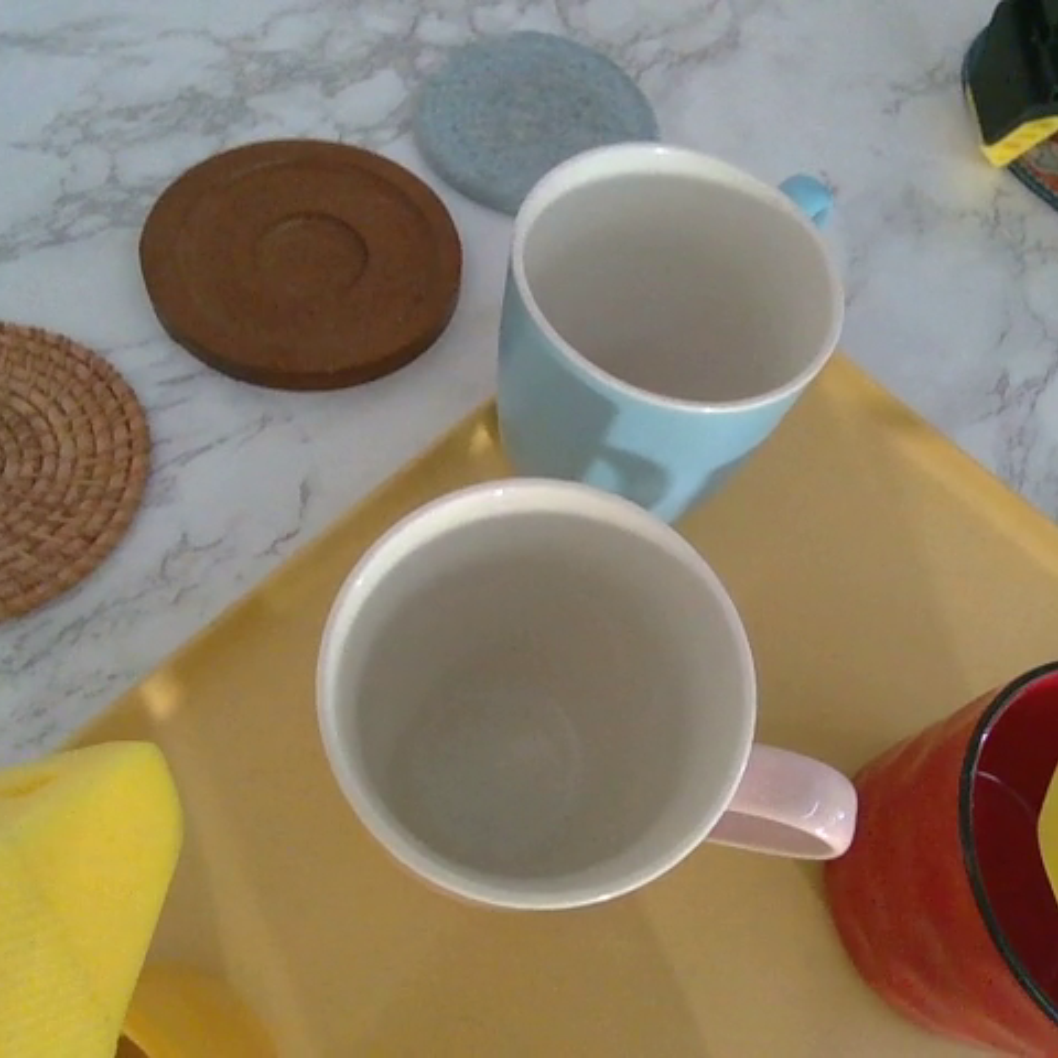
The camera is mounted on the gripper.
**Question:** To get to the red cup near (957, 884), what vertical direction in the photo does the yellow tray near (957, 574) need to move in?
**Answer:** Down

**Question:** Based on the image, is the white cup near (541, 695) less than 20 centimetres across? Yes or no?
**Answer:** Yes

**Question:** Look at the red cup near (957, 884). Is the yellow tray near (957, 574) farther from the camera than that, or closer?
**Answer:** Farther

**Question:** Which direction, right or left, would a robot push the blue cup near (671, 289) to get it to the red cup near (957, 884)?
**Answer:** Right

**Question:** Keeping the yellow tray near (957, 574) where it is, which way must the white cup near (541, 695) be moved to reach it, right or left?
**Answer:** Right

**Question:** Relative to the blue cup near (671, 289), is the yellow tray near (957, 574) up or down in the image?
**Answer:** Down

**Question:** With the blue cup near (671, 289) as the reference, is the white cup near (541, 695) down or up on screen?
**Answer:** Down

